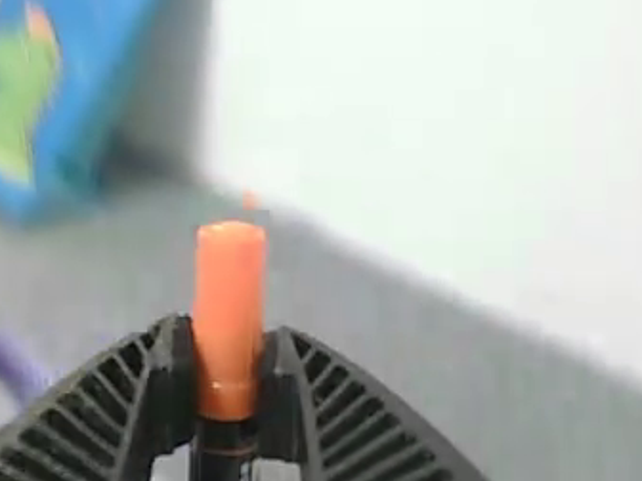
How far would I have to move to get from the point at (446, 75) to the point at (440, 205) in a straight line in metres? Estimated: 0.09 meters.
How far would I have to move to get from the point at (312, 18) to the point at (199, 411) in a straight line in metres? Estimated: 0.51 meters.
How far would I have to move to get from the point at (373, 14) to the point at (612, 230) in a straight line in metres? Estimated: 0.21 meters.
Need depth of the point at (446, 75) from the camera. I need it in metres. The point at (446, 75) sits about 0.56 meters away.
Find the depth of the point at (312, 18). I need it in metres. The camera is 0.60 meters from the point at (312, 18).
does the point at (440, 205) sit further than 0.46 meters away from the lens
Write 1 for yes and 0 for no. 1
If I'm looking through this camera, how far away is the point at (79, 447) in metres? 0.10 meters, roughly.
